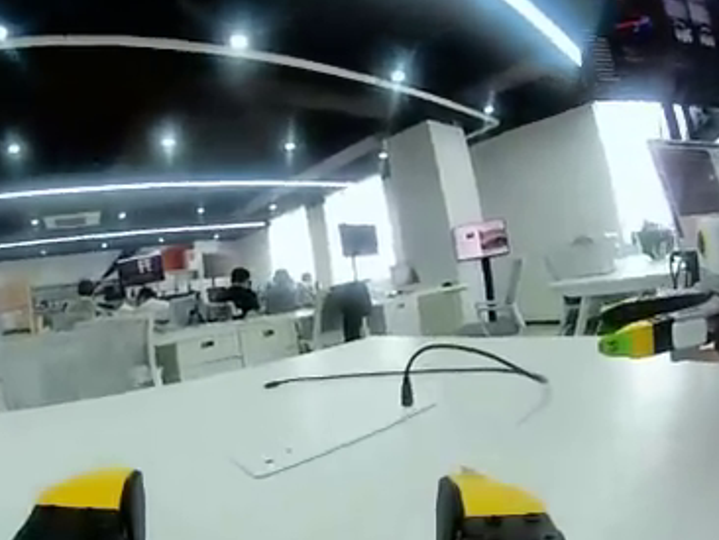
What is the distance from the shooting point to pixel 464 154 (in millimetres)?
4762

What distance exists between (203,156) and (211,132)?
2.090 feet

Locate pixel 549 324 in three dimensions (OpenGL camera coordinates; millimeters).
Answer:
(2493, -687, -4981)

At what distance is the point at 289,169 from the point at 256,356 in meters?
3.92

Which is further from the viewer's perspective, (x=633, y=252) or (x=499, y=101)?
(x=499, y=101)

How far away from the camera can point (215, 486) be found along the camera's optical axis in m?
0.38

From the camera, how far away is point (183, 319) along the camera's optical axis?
3.14m

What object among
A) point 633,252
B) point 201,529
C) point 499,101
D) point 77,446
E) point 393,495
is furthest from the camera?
point 499,101

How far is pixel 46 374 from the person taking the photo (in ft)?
2.65

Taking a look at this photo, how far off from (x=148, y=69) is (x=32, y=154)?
1860 millimetres

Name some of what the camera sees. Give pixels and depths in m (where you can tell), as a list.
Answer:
- cable [507,366]
- plug [407,389]: 0.573 m
- port plate [301,442]: 0.488 m

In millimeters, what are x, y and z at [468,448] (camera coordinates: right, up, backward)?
(125, -191, -414)

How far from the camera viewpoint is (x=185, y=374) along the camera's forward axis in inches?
85.34

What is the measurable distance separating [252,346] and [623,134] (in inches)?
177.58

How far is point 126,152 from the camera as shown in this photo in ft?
13.33

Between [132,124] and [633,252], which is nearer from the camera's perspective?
[633,252]

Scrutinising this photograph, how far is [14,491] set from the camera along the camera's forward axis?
302mm

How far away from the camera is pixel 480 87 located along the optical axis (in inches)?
161.18
